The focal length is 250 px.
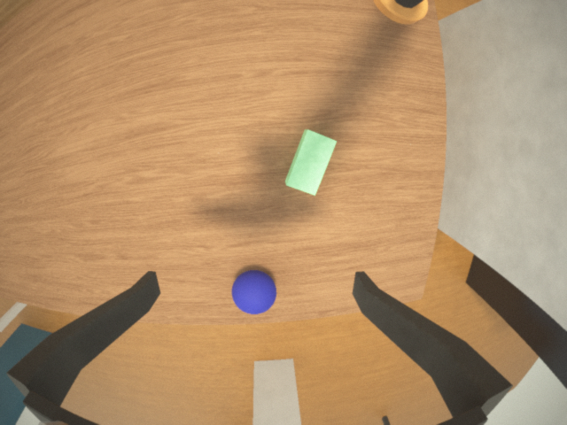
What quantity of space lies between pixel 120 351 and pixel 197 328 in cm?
74.2

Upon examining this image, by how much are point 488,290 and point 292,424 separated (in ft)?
4.280

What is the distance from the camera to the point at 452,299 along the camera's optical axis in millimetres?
1341

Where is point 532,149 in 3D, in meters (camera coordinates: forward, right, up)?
(0.340, 0.540, 0.137)

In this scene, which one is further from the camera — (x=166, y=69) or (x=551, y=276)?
(x=551, y=276)

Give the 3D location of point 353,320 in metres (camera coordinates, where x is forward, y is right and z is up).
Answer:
(1.303, 0.395, -0.612)

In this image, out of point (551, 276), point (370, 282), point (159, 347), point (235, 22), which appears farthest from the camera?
point (159, 347)

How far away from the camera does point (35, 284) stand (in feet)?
1.230

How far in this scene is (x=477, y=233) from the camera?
559mm

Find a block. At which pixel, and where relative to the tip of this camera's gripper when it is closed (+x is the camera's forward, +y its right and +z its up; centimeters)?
(310, 162), offset (18.8, 4.9, 10.0)

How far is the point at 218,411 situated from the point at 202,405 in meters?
0.156

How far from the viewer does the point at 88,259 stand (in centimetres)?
36.1

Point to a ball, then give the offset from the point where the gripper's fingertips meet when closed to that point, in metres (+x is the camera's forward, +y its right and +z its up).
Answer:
(253, 291), offset (0.205, -0.025, -0.070)

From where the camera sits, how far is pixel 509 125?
1.299 ft

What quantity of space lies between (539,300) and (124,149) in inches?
33.40

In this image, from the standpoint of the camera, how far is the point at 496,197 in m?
0.479

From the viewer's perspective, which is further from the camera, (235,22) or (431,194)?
(431,194)

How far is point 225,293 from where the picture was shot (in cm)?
39.5

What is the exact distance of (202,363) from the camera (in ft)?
4.491
